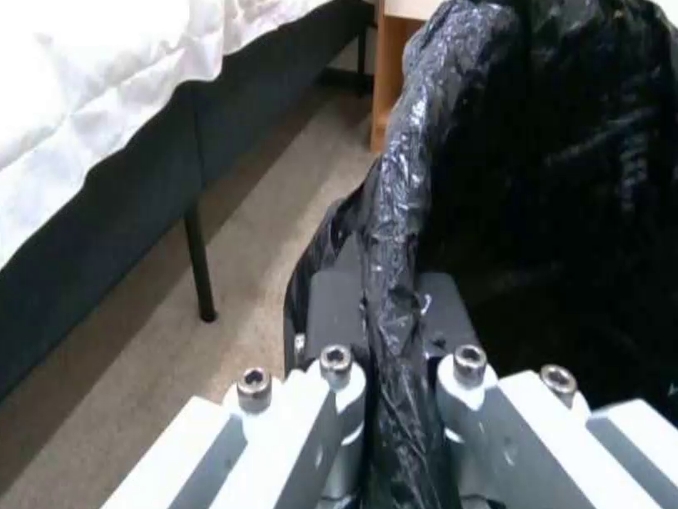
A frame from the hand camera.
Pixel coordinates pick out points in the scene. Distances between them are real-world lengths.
Measure the straight-line distance from point (159, 40) to point (473, 176).
12.8 inches
Which would the camera see as farther away: point (653, 151) or point (390, 308)?
point (653, 151)
Is it point (159, 40) or point (137, 414) that's closer to the camera?
point (159, 40)
Depth comparison between point (473, 176) and point (630, 301): which is farther?
point (630, 301)
What depth does the camera see point (498, 215) at?
7.1 inches
